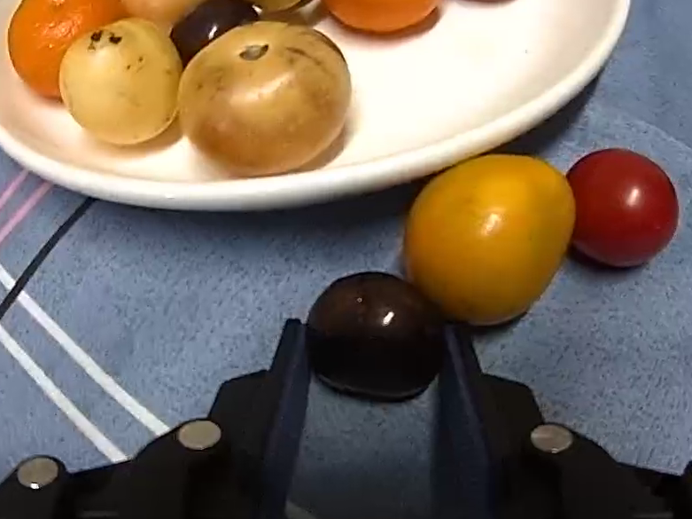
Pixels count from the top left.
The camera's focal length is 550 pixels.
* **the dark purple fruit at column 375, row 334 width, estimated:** 29 mm.
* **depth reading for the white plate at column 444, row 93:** 168 mm.
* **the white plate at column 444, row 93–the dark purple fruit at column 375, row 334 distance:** 87 mm.
